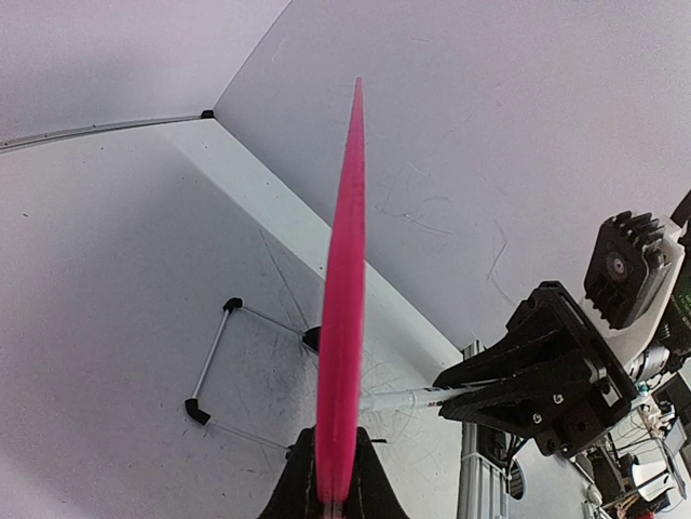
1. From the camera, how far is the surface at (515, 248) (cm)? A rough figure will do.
64 cm
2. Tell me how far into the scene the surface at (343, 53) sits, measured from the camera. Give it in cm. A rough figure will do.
61 cm
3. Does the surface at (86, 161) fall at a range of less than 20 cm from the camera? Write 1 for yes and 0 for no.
0
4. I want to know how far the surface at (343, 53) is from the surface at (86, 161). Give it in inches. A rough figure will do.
19 in
